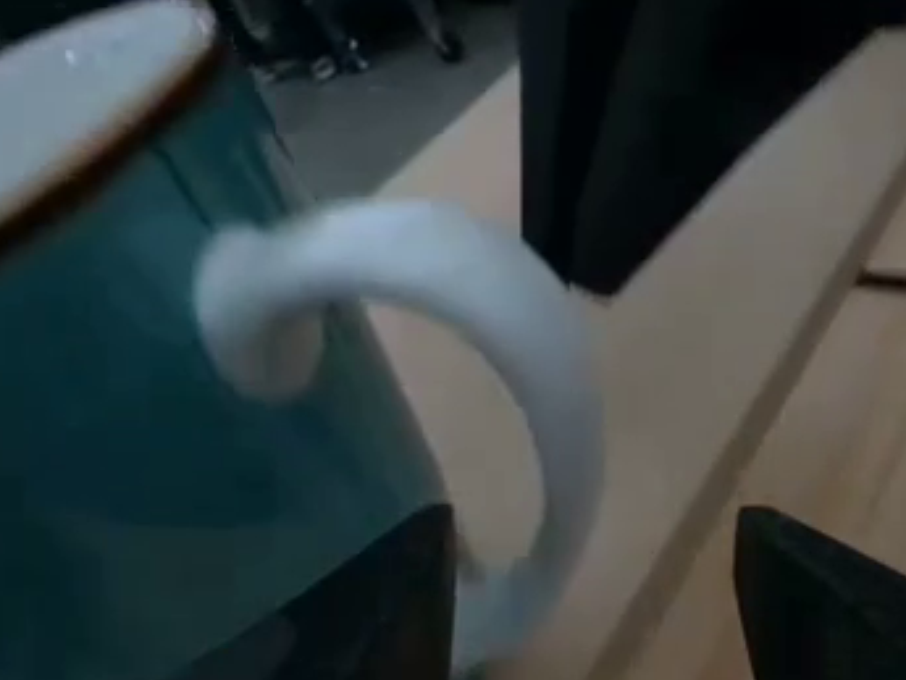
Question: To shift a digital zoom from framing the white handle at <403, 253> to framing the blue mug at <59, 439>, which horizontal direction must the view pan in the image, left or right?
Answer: left

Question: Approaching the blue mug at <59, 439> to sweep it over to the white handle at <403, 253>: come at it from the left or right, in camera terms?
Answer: left

